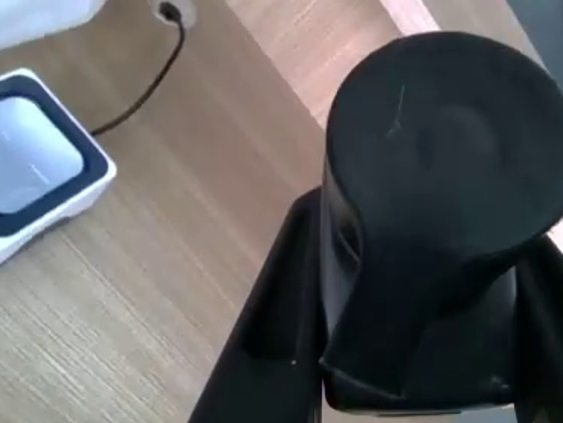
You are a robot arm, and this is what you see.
Input: How much is the distance from the black cylinder @ (452,125) to the surface at (492,86), in meters?
Output: Roughly 0.009 m
Input: How much is the distance from the surface at (434,127) to the surface at (424,162), in meters?
Output: Roughly 0.005 m
Input: How much is the distance from the surface at (481,376) to the surface at (466,235), in meters?
Output: Roughly 0.034 m
Input: How much is the distance from the surface at (283,364) to the surface at (247,420), in meters?
Output: Roughly 0.011 m
